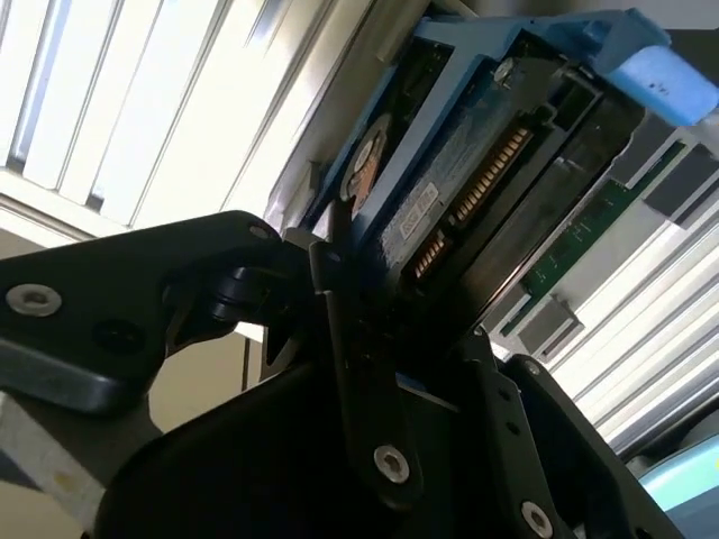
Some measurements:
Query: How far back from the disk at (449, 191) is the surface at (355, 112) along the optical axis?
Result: approx. 12.2cm
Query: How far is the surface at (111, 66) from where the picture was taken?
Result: approx. 21.0cm
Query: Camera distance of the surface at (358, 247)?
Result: approx. 12.9cm
